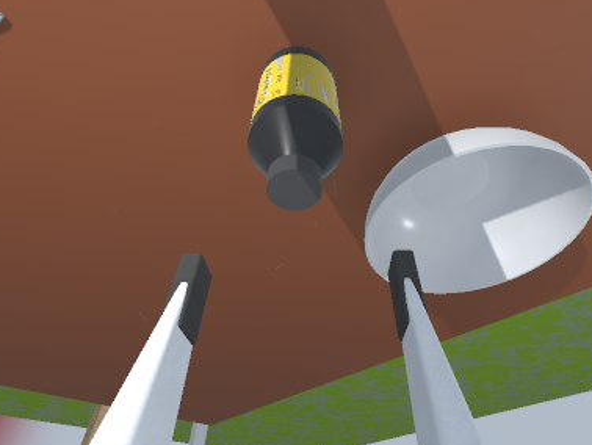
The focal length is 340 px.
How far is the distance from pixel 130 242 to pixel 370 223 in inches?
11.45

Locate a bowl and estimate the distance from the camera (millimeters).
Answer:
[480,207], 356 millimeters

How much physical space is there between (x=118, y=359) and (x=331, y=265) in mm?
469

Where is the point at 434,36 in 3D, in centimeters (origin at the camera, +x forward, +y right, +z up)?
(23.9, 10.4, 13.8)

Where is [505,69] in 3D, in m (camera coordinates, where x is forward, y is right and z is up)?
(0.254, 0.168, 0.123)

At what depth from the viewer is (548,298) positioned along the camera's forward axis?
509 mm

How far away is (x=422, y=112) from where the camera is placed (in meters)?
0.284

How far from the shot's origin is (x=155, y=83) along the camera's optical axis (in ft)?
0.906

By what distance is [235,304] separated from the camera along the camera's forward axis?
0.526 m

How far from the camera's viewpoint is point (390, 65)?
256 mm

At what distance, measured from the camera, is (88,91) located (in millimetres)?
284

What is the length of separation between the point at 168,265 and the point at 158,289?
0.199 feet

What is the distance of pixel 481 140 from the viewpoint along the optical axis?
0.227 metres

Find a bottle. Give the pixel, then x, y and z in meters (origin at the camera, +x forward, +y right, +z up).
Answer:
(296, 127), at (0.186, 0.001, 0.052)

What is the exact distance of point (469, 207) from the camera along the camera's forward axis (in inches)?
14.14
